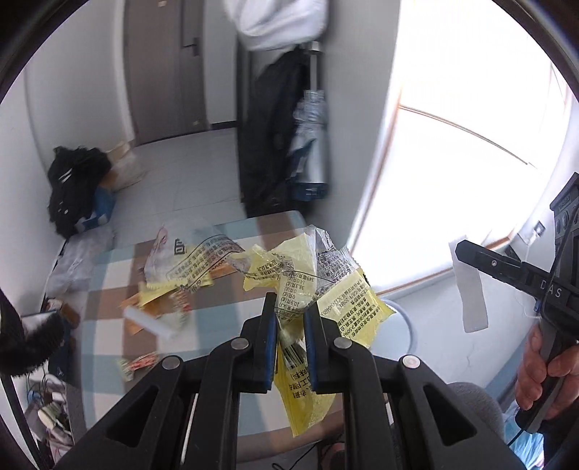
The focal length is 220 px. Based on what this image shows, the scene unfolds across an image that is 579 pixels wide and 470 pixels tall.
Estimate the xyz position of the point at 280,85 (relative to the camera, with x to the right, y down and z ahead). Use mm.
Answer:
(-16, -310, 349)

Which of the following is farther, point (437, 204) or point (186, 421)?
point (437, 204)

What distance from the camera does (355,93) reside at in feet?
0.929

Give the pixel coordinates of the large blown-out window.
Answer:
(452,152)

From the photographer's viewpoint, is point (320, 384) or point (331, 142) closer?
point (320, 384)

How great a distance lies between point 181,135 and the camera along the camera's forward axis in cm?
201.3

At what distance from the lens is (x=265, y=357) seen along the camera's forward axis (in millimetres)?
73

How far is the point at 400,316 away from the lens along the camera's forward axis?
0.537 m

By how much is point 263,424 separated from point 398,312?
1.561ft

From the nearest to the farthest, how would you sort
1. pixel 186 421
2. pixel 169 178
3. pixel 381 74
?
pixel 186 421
pixel 381 74
pixel 169 178

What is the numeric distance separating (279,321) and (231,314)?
0.220 metres

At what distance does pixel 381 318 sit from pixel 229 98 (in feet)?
8.089

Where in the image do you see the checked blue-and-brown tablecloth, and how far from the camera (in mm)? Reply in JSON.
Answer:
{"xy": [108, 289], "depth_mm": 300}

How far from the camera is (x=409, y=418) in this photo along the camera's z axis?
4.4cm

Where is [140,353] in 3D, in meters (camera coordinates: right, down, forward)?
(-0.212, 0.153, 0.242)

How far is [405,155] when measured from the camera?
0.996ft

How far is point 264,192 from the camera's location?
48.5cm

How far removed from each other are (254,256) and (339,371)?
0.245ft

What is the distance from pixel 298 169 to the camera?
15.90 inches
